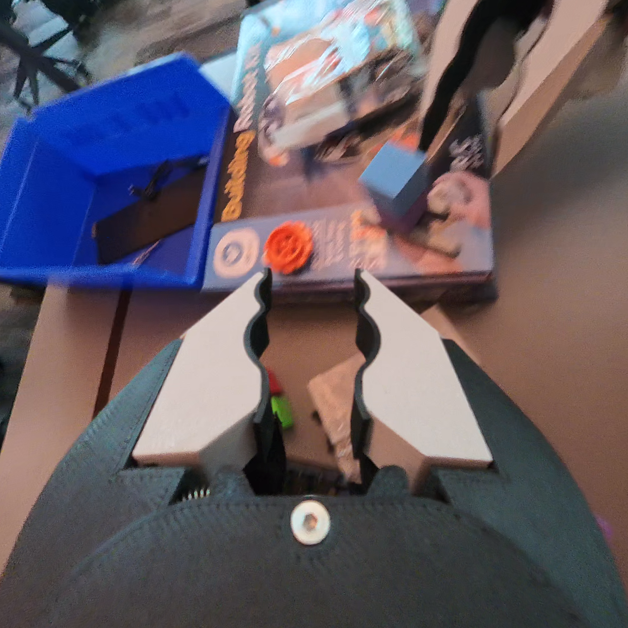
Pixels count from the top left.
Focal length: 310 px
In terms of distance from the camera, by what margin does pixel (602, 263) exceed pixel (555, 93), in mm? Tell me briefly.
About 83 mm.
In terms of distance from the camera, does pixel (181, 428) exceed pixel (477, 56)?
no
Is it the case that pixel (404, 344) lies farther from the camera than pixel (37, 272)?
no
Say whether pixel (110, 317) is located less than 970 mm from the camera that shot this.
yes
